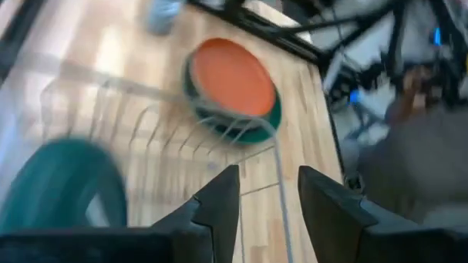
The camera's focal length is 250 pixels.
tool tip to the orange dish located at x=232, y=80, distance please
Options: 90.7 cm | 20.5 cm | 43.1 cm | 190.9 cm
43.1 cm
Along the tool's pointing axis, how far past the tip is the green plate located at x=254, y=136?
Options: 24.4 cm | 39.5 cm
39.5 cm
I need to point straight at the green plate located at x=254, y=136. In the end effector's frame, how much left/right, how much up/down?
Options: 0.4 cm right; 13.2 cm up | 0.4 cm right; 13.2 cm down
0.4 cm right; 13.2 cm down
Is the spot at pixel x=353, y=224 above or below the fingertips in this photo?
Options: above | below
below
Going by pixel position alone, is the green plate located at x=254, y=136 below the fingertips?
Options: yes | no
no
